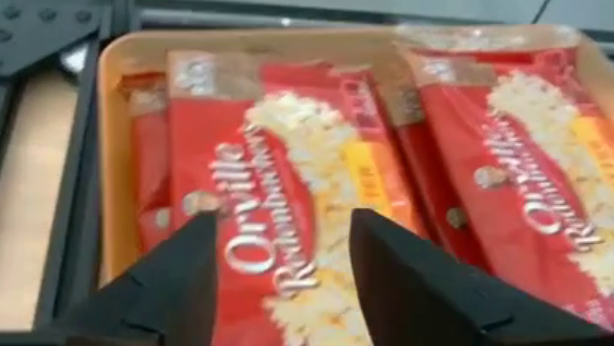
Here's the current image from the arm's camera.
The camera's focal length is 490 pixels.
> Which vertical line of a 3x3 composition grid lies farther from the red popcorn bag located at (587, 240): left or right?
left
> If I add a logo on one half, which half makes it overlap the part of the red popcorn bag located at (587, 240), left or right?
right
